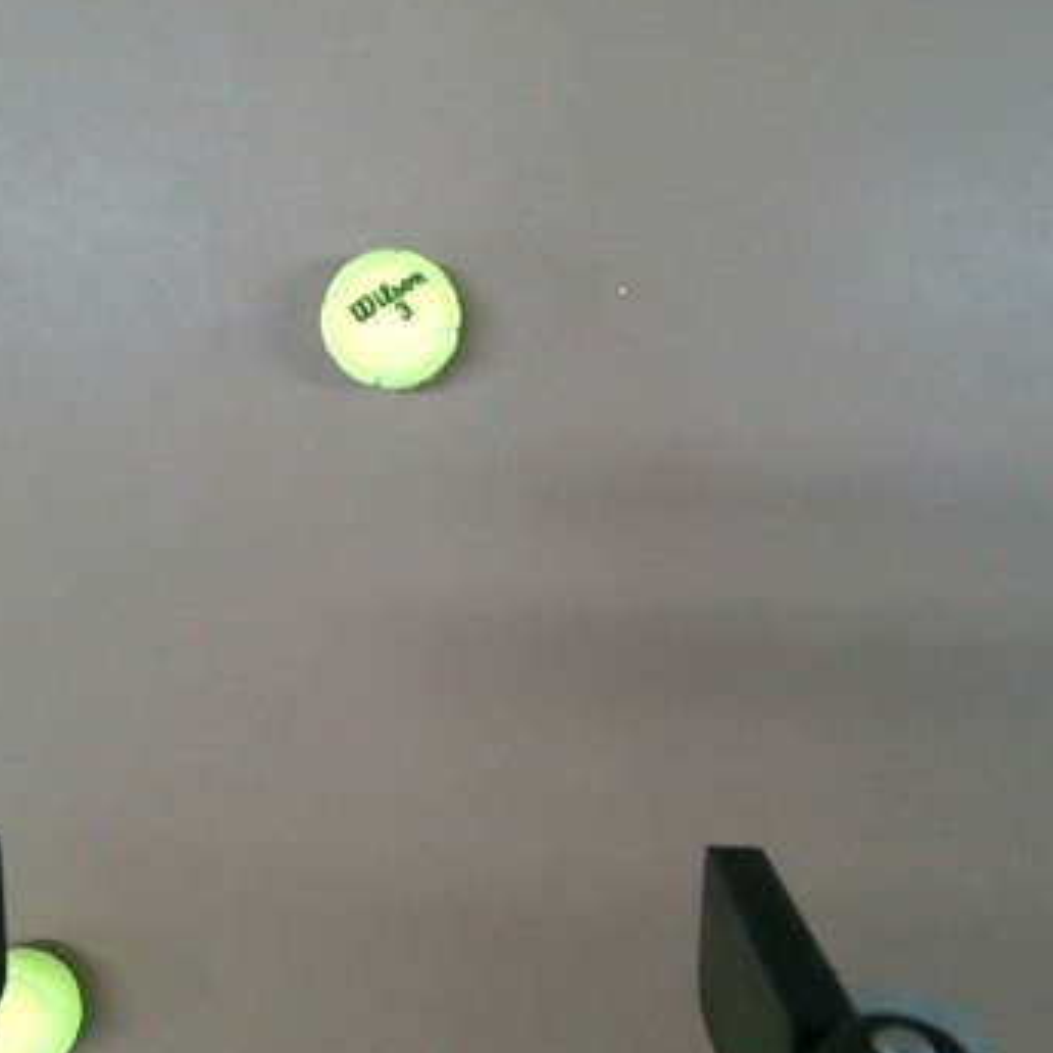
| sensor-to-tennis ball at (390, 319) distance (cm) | 56.7 |
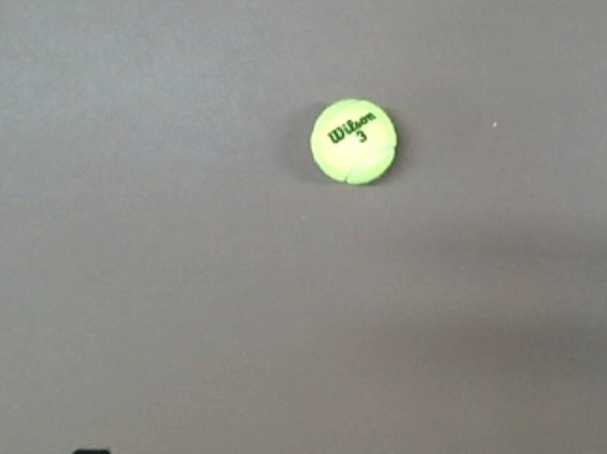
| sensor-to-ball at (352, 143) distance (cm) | 57.2 |
